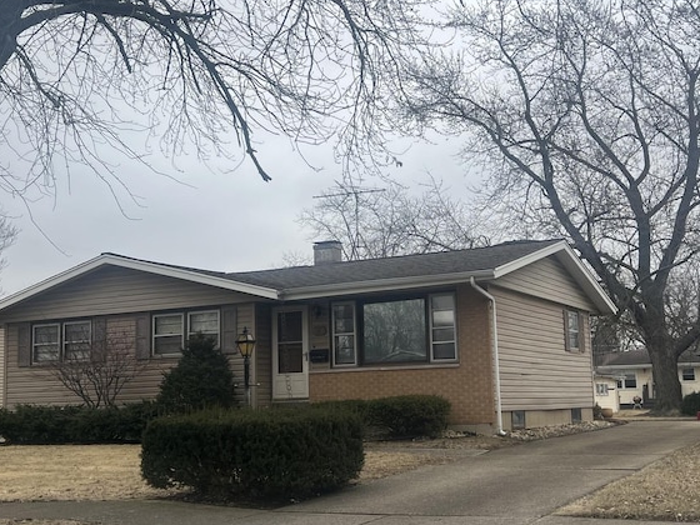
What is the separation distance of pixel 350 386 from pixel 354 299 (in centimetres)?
179

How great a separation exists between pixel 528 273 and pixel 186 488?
10.4 meters

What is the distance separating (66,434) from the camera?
17.4 m

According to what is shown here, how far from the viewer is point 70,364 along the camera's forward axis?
19.3 meters

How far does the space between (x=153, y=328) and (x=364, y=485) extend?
10.2 meters

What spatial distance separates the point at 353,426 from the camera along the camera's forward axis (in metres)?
10.2

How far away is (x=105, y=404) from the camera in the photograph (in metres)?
19.1

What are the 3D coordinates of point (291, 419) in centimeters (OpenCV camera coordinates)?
(-65, 174, 952)

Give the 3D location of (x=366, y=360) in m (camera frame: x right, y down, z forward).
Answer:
(0.34, 2.00, 17.49)

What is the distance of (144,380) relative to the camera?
19233 millimetres

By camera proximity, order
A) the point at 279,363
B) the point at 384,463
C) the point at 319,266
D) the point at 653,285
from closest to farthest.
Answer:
the point at 384,463 < the point at 279,363 < the point at 319,266 < the point at 653,285

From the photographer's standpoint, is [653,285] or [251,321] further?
[653,285]

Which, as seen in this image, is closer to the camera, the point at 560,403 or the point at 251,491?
the point at 251,491

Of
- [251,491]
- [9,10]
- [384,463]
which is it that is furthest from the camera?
[384,463]

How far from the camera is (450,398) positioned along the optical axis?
651 inches

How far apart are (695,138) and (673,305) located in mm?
15897

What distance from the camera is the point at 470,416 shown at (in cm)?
1635

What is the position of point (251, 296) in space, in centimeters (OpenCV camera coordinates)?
(-207, 73, 1816)

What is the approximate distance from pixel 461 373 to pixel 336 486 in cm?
678

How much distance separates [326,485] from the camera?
9.92m

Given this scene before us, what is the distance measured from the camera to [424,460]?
12.7 metres

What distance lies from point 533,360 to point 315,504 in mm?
10403

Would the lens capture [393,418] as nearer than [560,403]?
Yes
